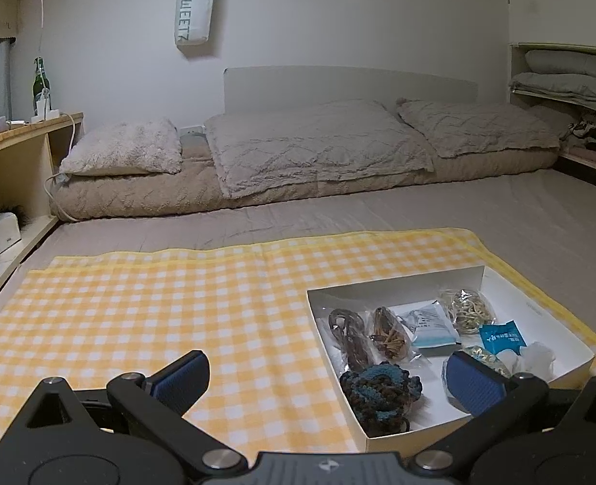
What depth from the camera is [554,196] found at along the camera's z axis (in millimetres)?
1000

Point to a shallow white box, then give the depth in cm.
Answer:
(575, 348), 34.2 cm

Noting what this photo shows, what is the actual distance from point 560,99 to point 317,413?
5.331ft

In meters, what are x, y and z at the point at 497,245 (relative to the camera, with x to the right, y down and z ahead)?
(0.446, 0.000, 0.722)

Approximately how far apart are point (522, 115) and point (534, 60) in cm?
37.1

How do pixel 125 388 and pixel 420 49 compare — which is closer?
pixel 125 388

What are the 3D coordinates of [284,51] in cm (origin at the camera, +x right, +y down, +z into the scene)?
(-6.3, -72.6, 123.1)

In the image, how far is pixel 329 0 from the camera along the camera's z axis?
117.9cm

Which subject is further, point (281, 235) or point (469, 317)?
point (281, 235)

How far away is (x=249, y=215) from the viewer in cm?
94.1

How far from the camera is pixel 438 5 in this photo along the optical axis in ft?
4.143

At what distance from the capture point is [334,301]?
0.509m

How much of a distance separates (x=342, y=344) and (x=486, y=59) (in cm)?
165.5

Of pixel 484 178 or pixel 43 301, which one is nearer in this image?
pixel 43 301

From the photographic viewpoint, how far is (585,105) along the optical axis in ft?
3.445

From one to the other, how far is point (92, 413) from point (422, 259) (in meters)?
0.670

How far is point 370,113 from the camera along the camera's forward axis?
121.2 centimetres

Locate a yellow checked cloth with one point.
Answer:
(160, 304)

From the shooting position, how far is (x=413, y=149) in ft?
3.714
